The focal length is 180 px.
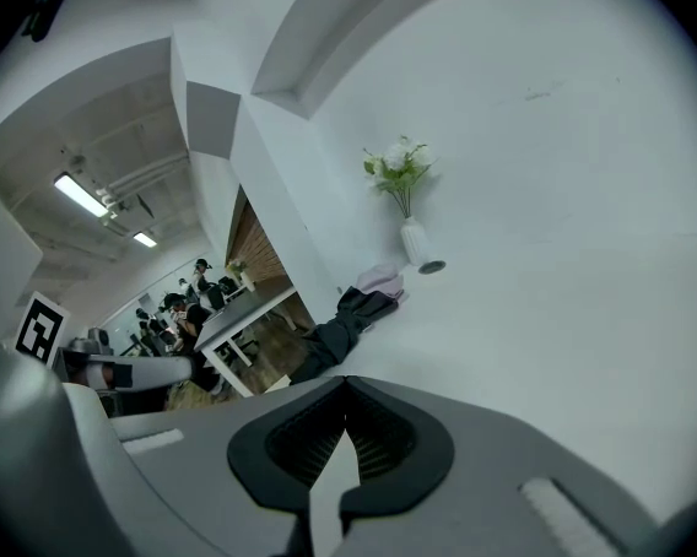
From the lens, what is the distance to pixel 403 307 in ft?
1.094

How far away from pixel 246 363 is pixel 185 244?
157.95 inches

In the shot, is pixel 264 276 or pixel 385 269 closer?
pixel 385 269

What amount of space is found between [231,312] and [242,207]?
0.848 m

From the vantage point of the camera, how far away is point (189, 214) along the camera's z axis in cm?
370.4

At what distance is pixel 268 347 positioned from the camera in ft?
7.083

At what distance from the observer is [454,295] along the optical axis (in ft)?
0.970

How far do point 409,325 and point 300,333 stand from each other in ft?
6.852

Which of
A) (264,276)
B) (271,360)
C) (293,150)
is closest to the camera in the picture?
(293,150)

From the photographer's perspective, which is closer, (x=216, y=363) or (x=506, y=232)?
(x=506, y=232)

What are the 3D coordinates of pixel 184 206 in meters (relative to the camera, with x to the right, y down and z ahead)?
(-3.764, -1.709, 3.293)

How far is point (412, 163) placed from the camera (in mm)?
289

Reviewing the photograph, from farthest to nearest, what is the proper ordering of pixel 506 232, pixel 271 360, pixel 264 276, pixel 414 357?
pixel 264 276 → pixel 271 360 → pixel 506 232 → pixel 414 357

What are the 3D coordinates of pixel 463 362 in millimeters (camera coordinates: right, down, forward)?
(130, 93, 177)

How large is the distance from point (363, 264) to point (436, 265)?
0.289 metres

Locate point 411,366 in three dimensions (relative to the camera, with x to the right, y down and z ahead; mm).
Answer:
(78, 108, 207)

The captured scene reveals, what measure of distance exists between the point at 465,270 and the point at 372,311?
0.219m

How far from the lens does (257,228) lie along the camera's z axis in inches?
60.01

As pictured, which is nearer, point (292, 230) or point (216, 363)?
point (292, 230)

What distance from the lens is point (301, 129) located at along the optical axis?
520 millimetres

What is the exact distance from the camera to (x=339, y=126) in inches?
18.73

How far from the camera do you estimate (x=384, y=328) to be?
0.301 meters

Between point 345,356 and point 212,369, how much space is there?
229.8 centimetres
